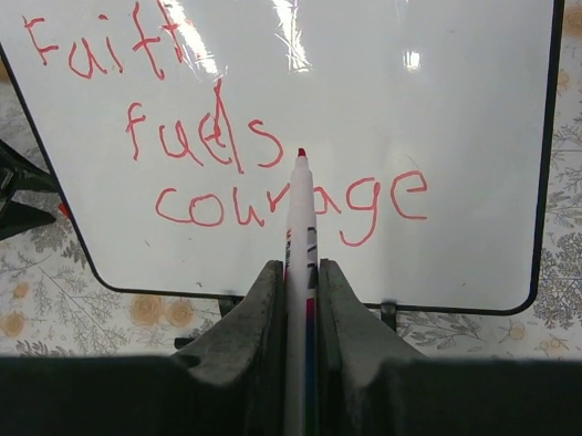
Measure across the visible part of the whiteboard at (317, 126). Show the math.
Physical span ≈ 41.2 cm
Opposite edges: (32, 126), (549, 126)
Span in pixels = 549 − 32 = 517 px
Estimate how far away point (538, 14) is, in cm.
27.8
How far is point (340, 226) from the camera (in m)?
0.386
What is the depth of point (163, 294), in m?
0.480
